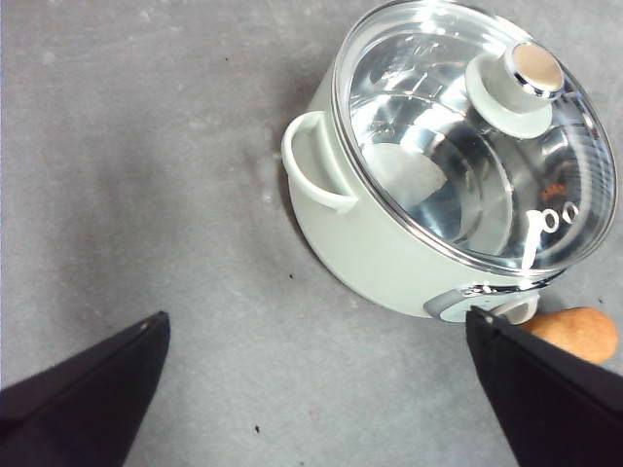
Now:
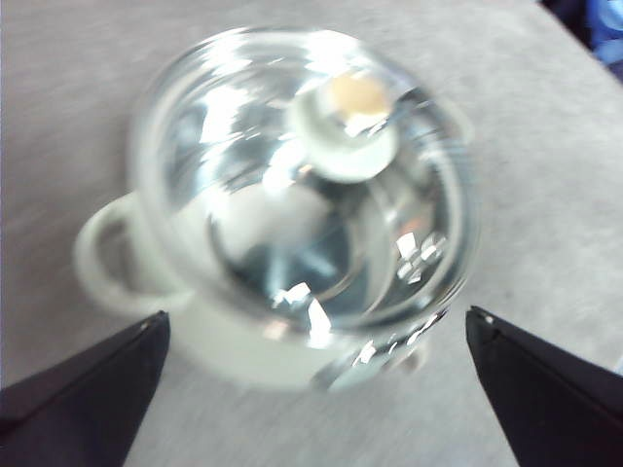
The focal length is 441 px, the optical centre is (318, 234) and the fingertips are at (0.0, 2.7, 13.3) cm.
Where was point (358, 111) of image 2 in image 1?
[530, 78]
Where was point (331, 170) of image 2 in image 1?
[494, 124]
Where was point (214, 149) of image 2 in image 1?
[378, 98]
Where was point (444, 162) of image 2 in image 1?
[580, 153]
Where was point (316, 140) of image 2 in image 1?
[485, 98]
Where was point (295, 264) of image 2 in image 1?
[416, 213]
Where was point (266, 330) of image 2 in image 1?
[415, 236]
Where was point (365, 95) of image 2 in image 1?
[543, 65]
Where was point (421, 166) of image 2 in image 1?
[552, 152]
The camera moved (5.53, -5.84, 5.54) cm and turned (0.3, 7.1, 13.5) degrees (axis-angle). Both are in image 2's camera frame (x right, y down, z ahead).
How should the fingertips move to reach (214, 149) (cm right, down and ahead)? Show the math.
In image 1: (378, 98)
Lens distortion: small
Without the rotation = (378, 98) rotated by (-0.3, -7.1, -13.5) degrees = (291, 97)
Shift in x = 291 − 214 = 77 px
Pixels from centre = 291 − 318 = -27 px
Depth = (focal length × move right − pixels from centre × move ahead) / shift = (441 × 5.53 − (-27) × 5.54) / 77 = (2438.73 − (-149.58)) / 77 = 2588.31 / 77 = 33.6 cm
Right of the camera = (x − centre x) × depth / focal length = (214 − 318) × 33.6 / 441 = -7.9 cm
Down from the camera = (y − centre y) × depth / focal length = (149 − 234) × 33.6 / 441 = -6.5 cm
Offset = (right, down, depth) − fingertips = (-7.9, -6.5, 33.6) − (0.0, 2.7, 13.3) = (-7.9, -9.2, 20.3) cm
Between the fingers? no
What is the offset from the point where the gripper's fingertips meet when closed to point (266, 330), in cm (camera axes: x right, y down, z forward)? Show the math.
In image 1: (415, 236)
Lens distortion: small
Without the rotation = (415, 236) rotated by (-0.3, -7.1, -13.5) degrees = (358, 222)
Shift in y = 222 − 330 = -108 px
Pixels from centre = 222 − 234 = -12 px
Depth = (focal length × move down − pixels from centre × move ahead) / shift = (441 × (-5.84) − (-12) × 5.54) / (-108) = (-2575.44 − (-66.48)) / (-108) = -2508.96 / (-108) = 23.2 cm
Right of the camera = (x − centre x) × depth / focal length = (266 − 318) × 23.2 / 441 = -2.7 cm
Down from the camera = (y − centre y) × depth / focal length = (330 − 234) × 23.2 / 441 = 5.1 cm
Offset = (right, down, depth) − fingertips = (-2.7, 5.1, 23.2) − (0.0, 2.7, 13.3) = (-2.7, 2.4, 9.9) cm
Between the fingers? no
